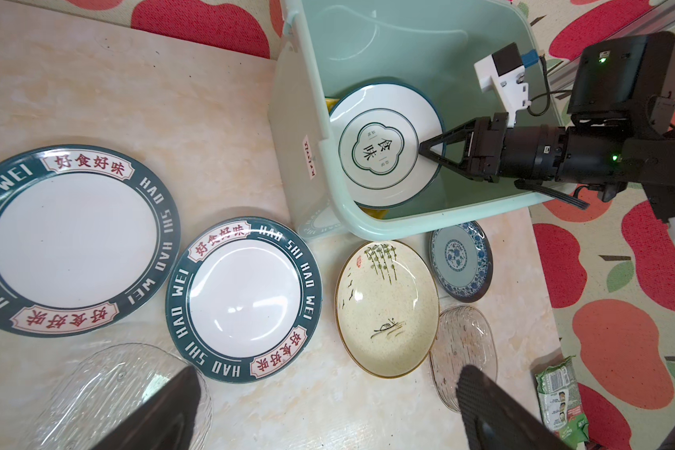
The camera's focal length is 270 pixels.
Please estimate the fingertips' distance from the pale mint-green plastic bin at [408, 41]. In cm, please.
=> roughly 39.3 cm
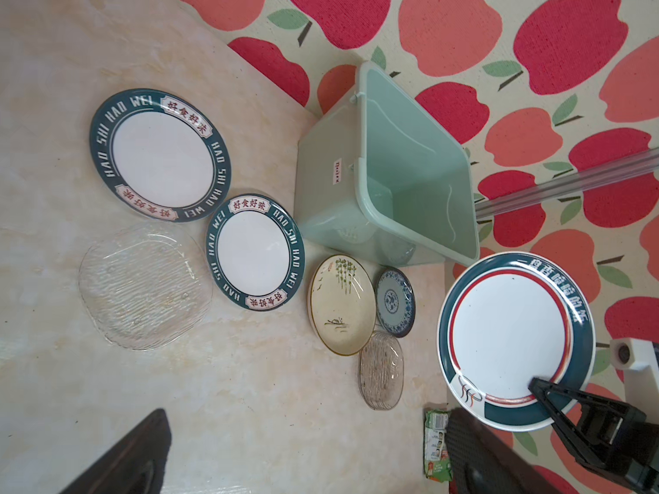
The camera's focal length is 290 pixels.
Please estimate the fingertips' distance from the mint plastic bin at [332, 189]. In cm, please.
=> roughly 39.3 cm
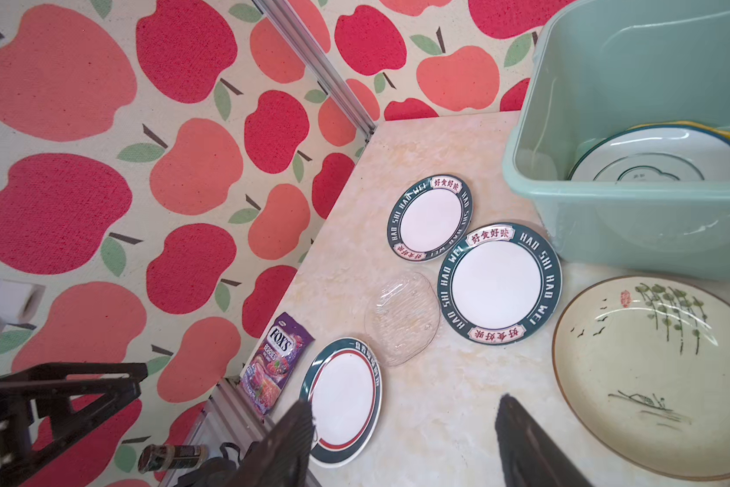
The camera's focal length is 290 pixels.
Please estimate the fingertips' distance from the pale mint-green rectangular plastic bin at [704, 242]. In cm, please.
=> roughly 30.8 cm
